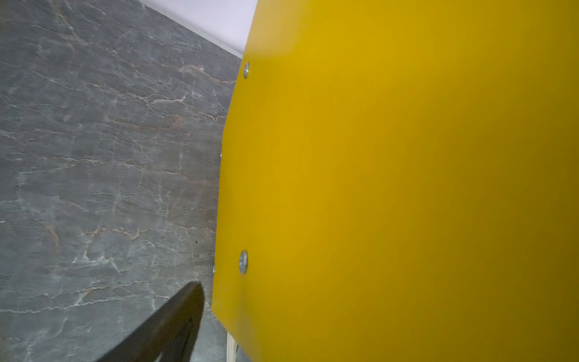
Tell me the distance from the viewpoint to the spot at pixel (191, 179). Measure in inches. The camera is 9.6 in from the spot at pixel (191, 179).
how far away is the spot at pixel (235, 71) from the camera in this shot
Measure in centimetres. Depth: 33.2 cm.
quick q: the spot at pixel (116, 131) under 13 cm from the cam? no
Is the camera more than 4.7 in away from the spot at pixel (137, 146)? yes
